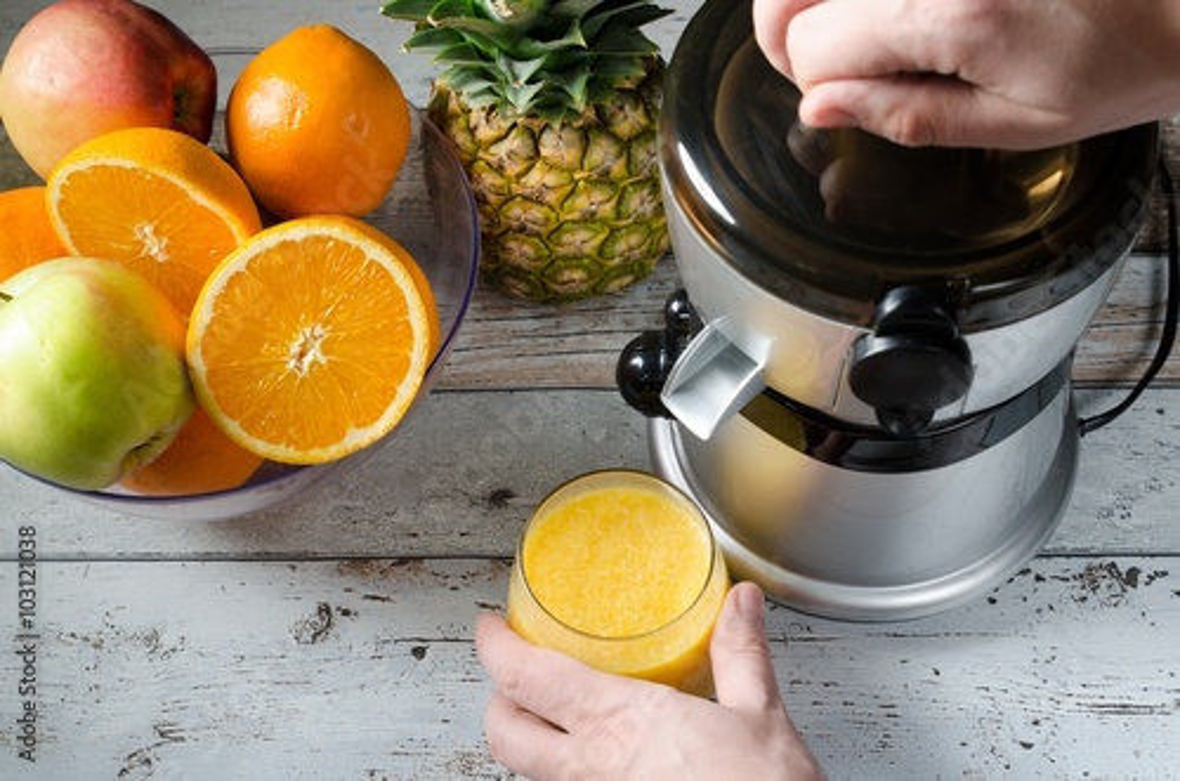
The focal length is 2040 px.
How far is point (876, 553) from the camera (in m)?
0.784
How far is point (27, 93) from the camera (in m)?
0.812
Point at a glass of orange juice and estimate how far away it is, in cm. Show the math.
Pixel: (621, 579)
Opposite edges: (536, 510), (711, 676)
Size in pixels = √((711 − 536)² + (676 − 510)²) = 241 px
Actual size ≈ 9.1 cm
Distance = focal length × actual size / size in pixels = 2040 × 9.1 / 241 = 77.0 cm
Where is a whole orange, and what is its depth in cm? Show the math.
Pixel: (317, 126)
Opposite edges: (298, 29), (336, 213)
Size in pixels = √((336 − 298)² + (213 − 29)²) = 188 px
Actual size ≈ 7.4 cm
Distance = focal length × actual size / size in pixels = 2040 × 7.4 / 188 = 80.3 cm
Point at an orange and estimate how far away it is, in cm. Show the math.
Pixel: (312, 338)
Opposite edges: (220, 425), (404, 251)
Size in pixels = √((404 − 220)² + (425 − 251)²) = 253 px
Actual size ≈ 9.5 cm
Distance = focal length × actual size / size in pixels = 2040 × 9.5 / 253 = 76.6 cm
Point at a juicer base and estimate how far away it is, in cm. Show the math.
Pixel: (900, 591)
Opposite edges: (720, 543), (1041, 543)
Size in pixels = 1041 − 720 = 321 px
Actual size ≈ 12.7 cm
Distance = focal length × actual size / size in pixels = 2040 × 12.7 / 321 = 80.7 cm
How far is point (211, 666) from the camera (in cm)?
81.2
